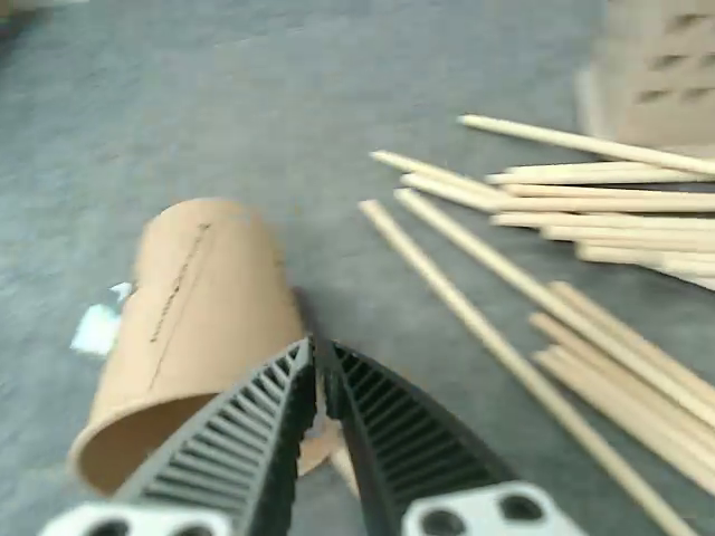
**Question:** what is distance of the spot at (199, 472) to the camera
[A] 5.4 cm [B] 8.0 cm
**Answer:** B

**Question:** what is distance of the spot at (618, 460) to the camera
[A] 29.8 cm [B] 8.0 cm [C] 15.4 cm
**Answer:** C

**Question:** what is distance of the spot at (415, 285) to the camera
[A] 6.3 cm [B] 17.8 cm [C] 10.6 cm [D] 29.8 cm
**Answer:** B

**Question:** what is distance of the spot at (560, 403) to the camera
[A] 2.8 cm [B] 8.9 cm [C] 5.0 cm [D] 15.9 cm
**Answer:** D

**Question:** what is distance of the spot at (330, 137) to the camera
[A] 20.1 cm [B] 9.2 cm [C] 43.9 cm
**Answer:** A

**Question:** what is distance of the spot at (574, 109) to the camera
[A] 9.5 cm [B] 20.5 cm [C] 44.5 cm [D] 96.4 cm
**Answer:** B

